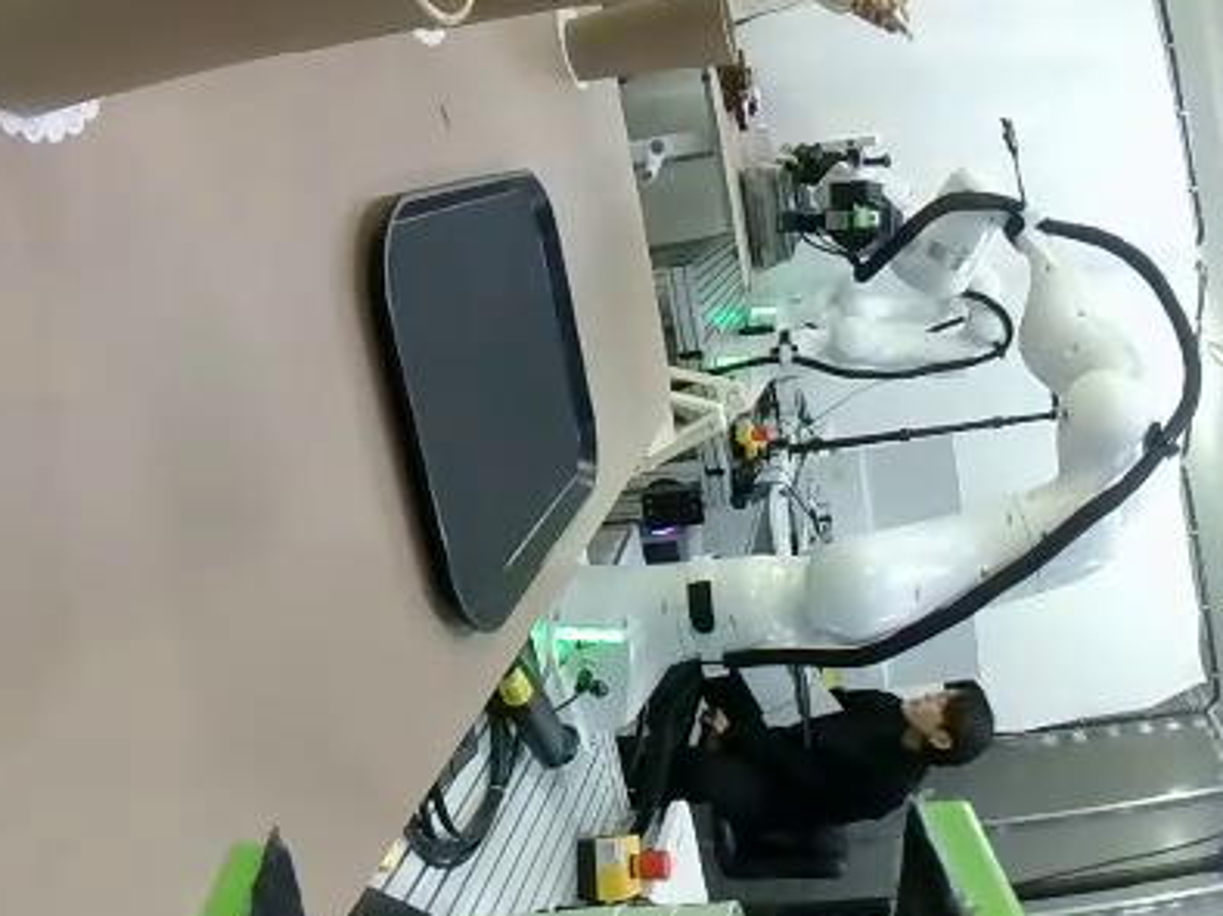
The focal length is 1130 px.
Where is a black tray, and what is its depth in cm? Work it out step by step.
Location: (473, 293)
Opposite edges: (448, 189), (527, 584)
Span in the image = sqrt((527 - 448)^2 + (584 - 189)^2) = 403 px
Real span: about 25.9 cm
Distance = focal length * real span / span in the image = 1130 * 25.9 / 403 = 72.6 cm
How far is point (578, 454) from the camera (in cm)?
91.5
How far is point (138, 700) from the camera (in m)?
0.37
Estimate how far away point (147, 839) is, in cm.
36.3
